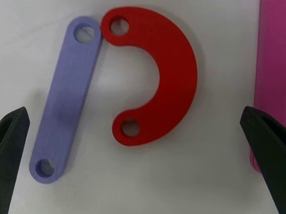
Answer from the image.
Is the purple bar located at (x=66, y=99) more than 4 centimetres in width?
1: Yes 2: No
2: No
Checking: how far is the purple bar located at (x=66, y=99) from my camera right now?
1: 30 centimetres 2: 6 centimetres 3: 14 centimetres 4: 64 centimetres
3: 14 centimetres
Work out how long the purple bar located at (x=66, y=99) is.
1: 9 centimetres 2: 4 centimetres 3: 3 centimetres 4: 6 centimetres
1: 9 centimetres
